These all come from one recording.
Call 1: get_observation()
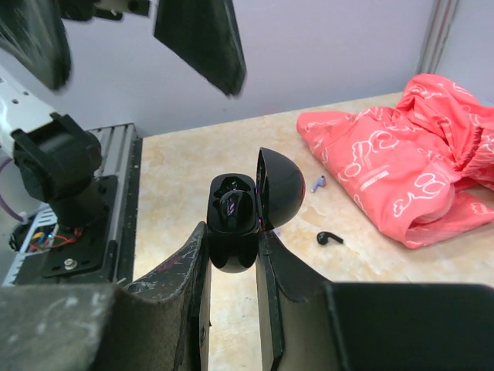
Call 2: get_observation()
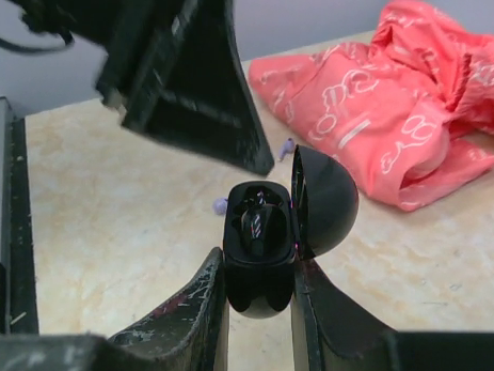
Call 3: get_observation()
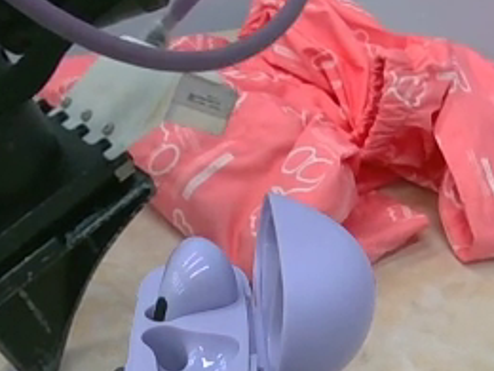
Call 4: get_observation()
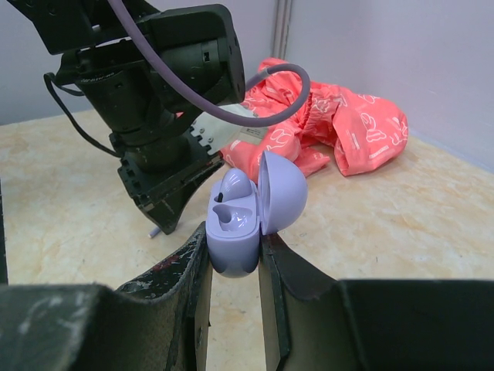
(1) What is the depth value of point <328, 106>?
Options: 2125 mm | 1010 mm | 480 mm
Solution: 480 mm
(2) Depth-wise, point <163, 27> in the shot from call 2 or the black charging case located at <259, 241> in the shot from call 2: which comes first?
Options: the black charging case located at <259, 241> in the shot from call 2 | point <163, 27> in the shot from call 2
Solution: the black charging case located at <259, 241> in the shot from call 2
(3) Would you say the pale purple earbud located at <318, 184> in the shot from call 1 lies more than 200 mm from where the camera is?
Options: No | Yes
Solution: Yes
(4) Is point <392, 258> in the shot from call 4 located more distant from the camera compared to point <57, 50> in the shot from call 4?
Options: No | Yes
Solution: Yes
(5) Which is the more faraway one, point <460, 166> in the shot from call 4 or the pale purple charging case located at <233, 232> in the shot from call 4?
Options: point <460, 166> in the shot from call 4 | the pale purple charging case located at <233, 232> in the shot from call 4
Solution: point <460, 166> in the shot from call 4
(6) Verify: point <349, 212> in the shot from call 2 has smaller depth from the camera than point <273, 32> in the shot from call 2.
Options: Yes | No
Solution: Yes
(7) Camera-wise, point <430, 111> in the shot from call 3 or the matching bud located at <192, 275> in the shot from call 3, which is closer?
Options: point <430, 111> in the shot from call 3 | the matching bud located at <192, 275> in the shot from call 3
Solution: the matching bud located at <192, 275> in the shot from call 3
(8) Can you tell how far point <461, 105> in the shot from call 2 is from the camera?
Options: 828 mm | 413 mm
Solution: 413 mm
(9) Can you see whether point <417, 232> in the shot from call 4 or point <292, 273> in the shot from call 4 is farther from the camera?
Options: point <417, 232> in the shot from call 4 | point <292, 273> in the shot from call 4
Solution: point <417, 232> in the shot from call 4
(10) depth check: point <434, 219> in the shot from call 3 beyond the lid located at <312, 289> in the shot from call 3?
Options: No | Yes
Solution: Yes
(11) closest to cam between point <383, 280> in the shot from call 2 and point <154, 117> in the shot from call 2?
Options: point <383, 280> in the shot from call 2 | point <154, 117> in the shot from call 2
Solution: point <154, 117> in the shot from call 2
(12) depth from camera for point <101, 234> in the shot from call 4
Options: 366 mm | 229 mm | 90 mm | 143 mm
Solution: 366 mm
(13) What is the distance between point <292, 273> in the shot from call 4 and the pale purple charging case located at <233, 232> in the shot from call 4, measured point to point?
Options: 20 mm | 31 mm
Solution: 31 mm
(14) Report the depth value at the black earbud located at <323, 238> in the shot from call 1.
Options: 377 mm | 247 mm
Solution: 377 mm
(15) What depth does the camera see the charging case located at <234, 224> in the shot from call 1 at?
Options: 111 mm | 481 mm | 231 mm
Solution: 111 mm
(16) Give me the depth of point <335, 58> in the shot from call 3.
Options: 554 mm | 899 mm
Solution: 554 mm
